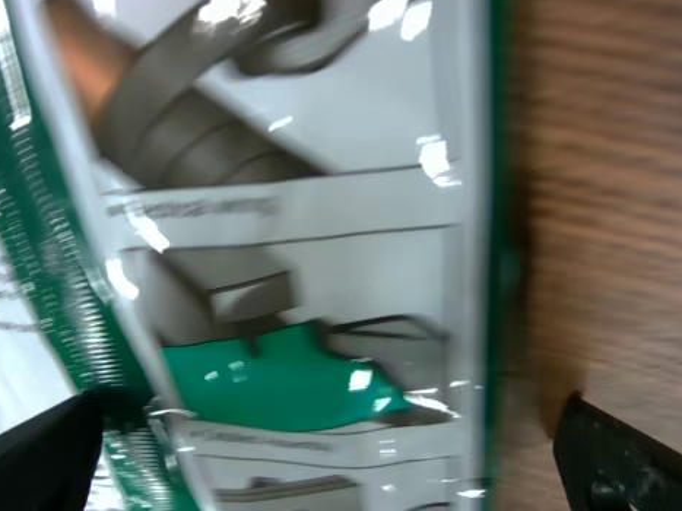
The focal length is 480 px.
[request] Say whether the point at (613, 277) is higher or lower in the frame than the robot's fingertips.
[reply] higher
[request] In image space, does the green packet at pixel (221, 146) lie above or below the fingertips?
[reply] above
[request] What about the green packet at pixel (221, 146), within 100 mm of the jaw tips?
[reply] yes
